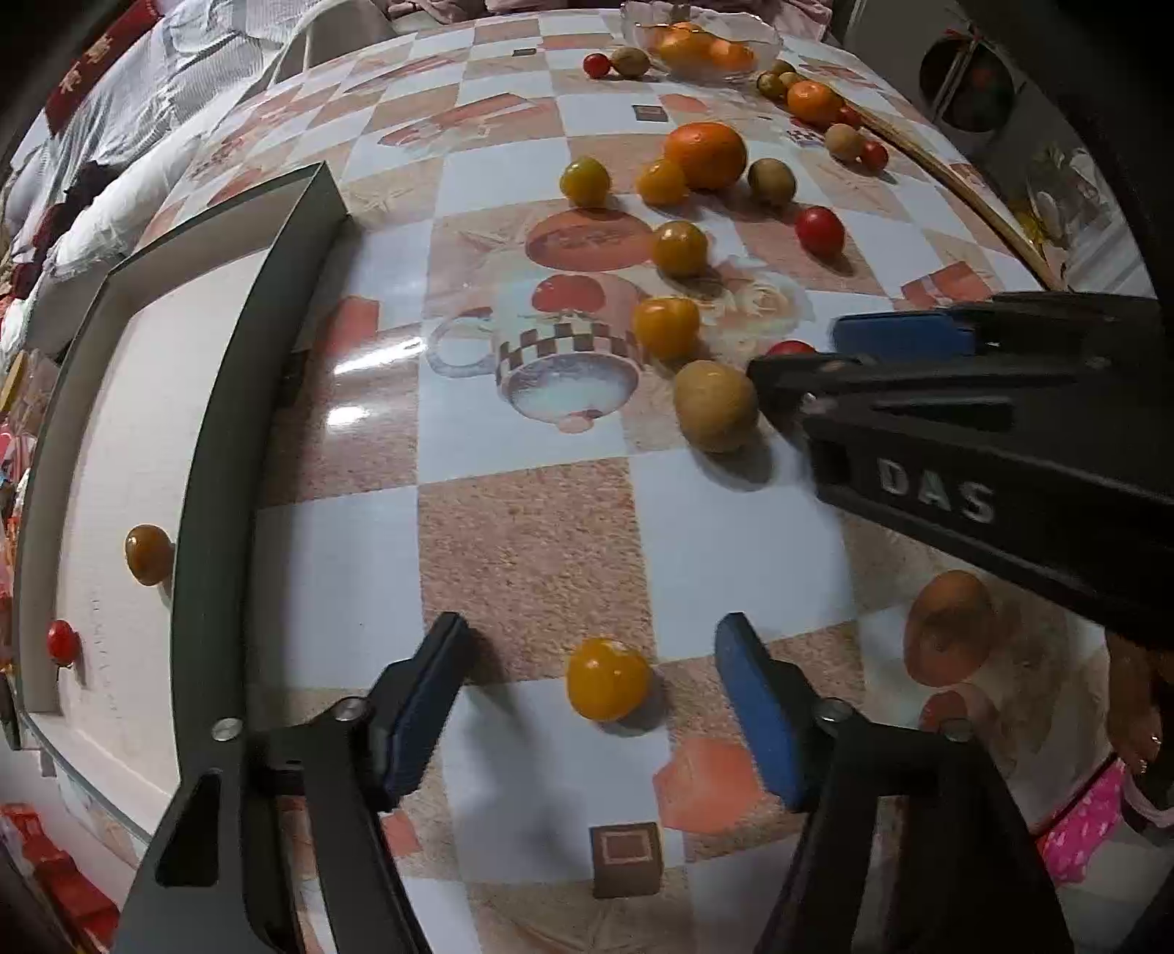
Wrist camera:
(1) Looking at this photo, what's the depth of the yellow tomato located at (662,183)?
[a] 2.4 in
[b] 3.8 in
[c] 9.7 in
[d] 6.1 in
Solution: d
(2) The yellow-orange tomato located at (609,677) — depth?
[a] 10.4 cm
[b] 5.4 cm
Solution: a
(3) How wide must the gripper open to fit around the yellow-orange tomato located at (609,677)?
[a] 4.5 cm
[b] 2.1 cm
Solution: b
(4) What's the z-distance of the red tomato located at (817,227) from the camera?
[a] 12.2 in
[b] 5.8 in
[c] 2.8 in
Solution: b
